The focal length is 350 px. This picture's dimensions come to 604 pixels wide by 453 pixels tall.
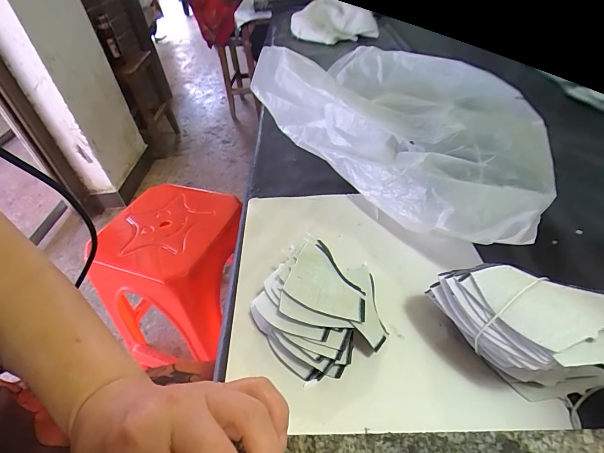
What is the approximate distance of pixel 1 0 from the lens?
1.147 meters

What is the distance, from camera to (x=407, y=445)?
8.72 inches

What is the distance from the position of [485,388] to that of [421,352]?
5.2cm

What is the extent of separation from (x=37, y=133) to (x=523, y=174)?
1.701m

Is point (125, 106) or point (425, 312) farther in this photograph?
point (125, 106)

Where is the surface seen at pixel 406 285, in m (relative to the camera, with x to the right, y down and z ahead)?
(0.106, 0.060, 0.352)

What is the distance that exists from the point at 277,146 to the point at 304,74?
0.417 ft

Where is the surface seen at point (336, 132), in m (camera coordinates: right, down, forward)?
(0.050, -0.136, 0.502)

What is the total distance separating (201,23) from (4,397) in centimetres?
226.0

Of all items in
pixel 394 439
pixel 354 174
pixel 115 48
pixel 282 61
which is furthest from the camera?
pixel 115 48

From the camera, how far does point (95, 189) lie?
1.645 meters

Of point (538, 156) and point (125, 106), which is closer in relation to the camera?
point (538, 156)

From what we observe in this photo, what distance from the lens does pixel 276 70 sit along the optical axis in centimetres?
53.8

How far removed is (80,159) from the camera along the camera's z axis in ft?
5.080

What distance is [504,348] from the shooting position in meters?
0.236

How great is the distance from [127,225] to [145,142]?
135.4 centimetres

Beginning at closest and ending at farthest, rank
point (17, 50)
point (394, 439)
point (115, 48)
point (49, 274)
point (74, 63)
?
point (394, 439) → point (49, 274) → point (17, 50) → point (74, 63) → point (115, 48)

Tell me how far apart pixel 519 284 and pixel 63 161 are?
1788mm

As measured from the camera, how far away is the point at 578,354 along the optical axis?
21.0cm

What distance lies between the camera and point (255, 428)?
0.586ft

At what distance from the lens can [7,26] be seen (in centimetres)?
119.0

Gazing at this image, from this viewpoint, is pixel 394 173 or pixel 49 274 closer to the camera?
pixel 49 274

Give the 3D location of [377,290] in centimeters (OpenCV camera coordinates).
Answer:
(7.7, 6.5, 35.1)
